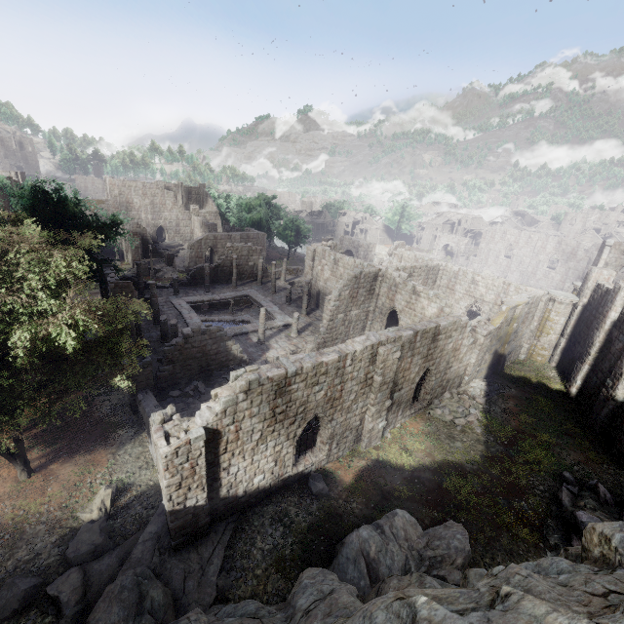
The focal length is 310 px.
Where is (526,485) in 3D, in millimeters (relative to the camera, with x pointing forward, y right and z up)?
(15383, 10552, -8533)

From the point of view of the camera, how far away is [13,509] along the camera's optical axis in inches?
514

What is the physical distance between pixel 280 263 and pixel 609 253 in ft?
148

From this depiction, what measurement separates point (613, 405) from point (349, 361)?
1681 centimetres

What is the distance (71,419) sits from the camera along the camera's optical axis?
18.2 meters

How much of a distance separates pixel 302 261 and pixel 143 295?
34.9 m

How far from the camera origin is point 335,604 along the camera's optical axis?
7.21 metres

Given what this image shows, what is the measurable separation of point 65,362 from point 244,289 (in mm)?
26164

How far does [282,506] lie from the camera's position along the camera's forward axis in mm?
13703

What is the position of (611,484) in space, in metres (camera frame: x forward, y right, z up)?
(15.64, 15.03, -8.63)

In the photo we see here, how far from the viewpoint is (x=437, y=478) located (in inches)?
611

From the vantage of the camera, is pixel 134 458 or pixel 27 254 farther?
pixel 134 458

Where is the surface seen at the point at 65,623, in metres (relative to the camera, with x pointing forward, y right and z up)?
(9.40, -7.42, -9.38)

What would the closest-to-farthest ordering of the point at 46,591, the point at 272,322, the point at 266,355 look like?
the point at 46,591
the point at 266,355
the point at 272,322

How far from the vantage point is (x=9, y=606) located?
32.6 feet

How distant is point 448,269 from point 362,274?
11901 mm

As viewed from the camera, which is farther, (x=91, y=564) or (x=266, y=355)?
(x=266, y=355)

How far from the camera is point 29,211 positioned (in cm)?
2266

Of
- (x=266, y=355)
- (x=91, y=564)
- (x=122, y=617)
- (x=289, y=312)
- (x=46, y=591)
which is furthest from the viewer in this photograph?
(x=289, y=312)

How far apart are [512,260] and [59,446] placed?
73.8 metres

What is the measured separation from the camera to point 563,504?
14.0 metres

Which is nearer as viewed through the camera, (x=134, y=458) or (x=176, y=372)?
(x=134, y=458)

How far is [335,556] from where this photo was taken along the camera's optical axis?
1123 centimetres
